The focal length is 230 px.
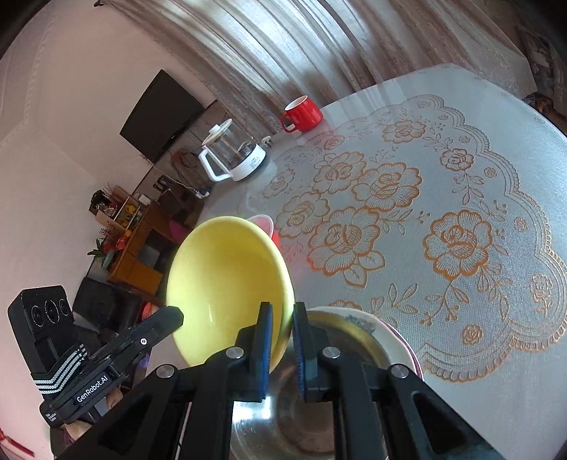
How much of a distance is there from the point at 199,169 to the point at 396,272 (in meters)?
2.366

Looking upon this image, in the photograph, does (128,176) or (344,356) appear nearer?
(344,356)

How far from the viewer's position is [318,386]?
6.0cm

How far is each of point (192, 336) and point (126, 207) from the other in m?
3.439

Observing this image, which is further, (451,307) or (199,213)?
(199,213)

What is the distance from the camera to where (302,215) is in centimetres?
39.4

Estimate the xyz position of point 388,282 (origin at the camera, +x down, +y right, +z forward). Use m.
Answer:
(0.057, 0.117, 0.228)

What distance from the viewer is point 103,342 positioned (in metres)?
1.690

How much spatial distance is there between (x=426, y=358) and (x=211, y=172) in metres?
0.640

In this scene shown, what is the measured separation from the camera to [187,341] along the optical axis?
14.8cm

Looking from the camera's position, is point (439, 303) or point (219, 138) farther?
point (219, 138)

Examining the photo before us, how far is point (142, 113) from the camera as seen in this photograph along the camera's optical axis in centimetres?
174.1

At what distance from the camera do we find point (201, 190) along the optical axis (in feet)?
7.658

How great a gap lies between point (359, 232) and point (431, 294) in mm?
132

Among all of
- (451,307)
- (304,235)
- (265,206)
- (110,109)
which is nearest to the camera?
(451,307)

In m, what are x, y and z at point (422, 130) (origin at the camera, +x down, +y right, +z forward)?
(-0.191, 0.256, 0.331)

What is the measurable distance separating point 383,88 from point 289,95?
1.234 meters

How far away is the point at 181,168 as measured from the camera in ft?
7.378

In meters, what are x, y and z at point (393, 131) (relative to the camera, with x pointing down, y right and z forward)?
(-0.198, 0.216, 0.377)

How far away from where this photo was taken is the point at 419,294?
7.70 inches

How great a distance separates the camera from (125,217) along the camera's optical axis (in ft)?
8.739

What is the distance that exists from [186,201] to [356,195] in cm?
252.5

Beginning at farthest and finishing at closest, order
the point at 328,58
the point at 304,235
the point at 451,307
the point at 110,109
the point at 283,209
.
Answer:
the point at 110,109
the point at 328,58
the point at 283,209
the point at 304,235
the point at 451,307
